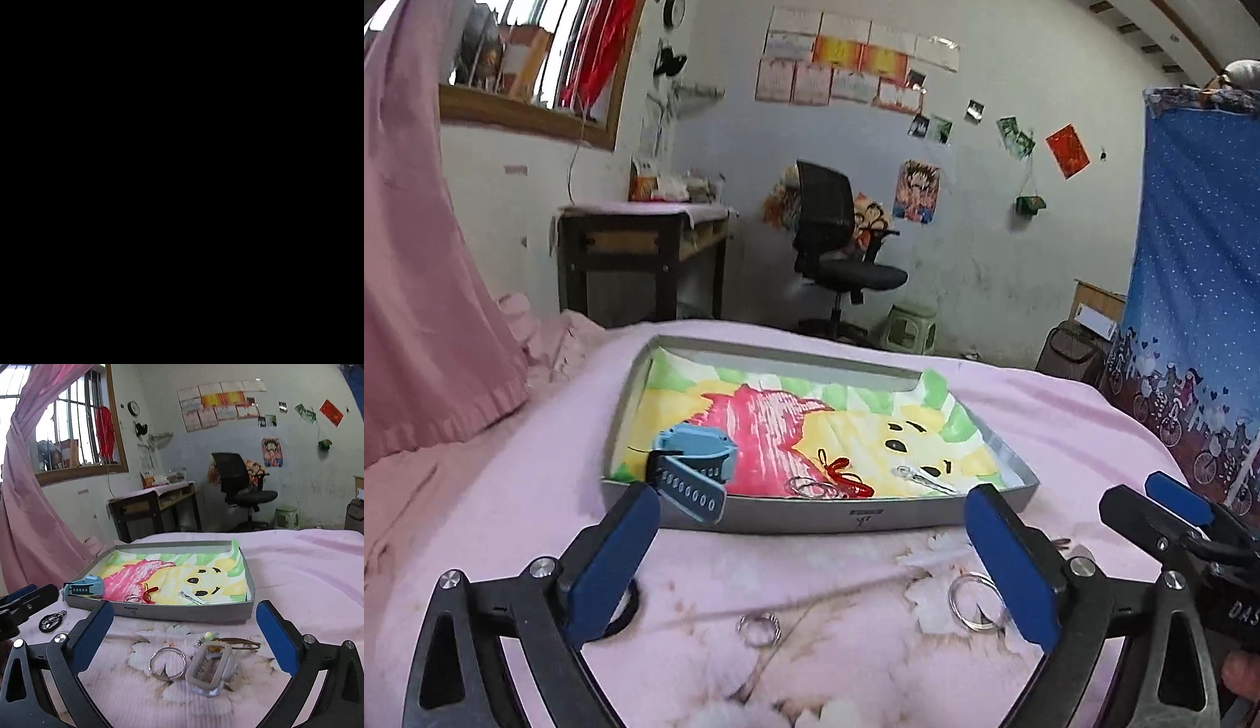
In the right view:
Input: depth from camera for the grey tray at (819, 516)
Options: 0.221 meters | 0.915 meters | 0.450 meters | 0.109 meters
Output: 0.221 meters
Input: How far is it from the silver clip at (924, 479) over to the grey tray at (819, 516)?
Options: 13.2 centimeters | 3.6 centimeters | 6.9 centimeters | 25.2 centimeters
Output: 13.2 centimeters
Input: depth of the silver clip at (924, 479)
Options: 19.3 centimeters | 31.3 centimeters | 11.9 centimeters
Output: 31.3 centimeters
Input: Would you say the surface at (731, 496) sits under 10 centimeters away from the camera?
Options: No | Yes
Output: No
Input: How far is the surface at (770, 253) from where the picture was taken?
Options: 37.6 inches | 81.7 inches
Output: 81.7 inches
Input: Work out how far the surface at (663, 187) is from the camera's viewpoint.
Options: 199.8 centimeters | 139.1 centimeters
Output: 139.1 centimeters
